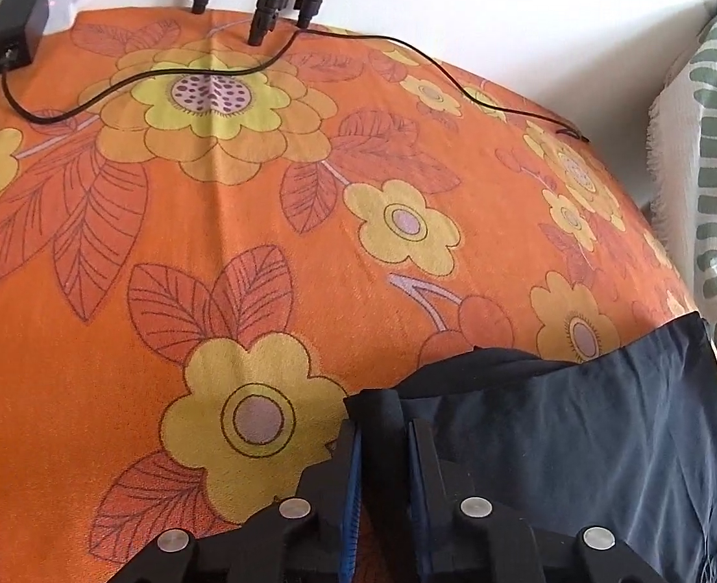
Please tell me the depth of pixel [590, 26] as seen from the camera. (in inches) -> 15.9 in
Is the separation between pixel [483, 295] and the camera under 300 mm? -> yep
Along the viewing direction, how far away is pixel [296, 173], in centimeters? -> 20.4 cm
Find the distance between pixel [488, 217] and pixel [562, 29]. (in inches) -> 15.4 in
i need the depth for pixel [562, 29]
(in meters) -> 0.408 m
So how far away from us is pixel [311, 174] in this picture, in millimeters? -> 208 mm
